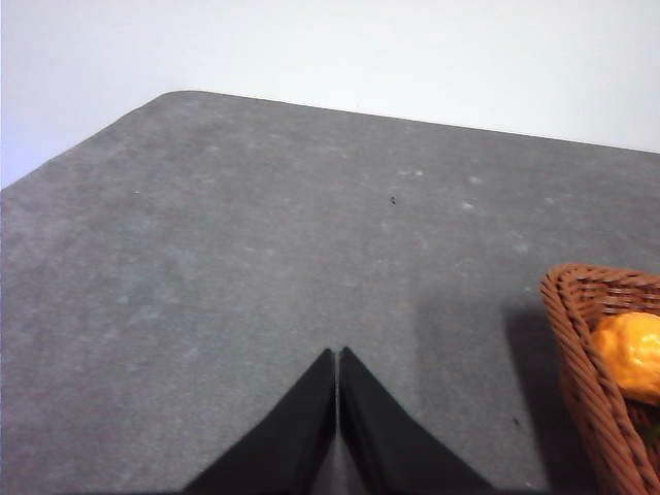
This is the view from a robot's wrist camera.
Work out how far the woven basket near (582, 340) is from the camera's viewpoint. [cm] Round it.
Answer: Around 23 cm
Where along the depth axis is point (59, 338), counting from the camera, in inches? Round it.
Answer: Around 11 in
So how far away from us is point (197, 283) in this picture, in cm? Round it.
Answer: Around 34 cm
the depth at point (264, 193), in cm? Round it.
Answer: Around 47 cm
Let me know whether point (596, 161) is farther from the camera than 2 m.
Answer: No
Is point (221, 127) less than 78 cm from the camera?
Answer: Yes
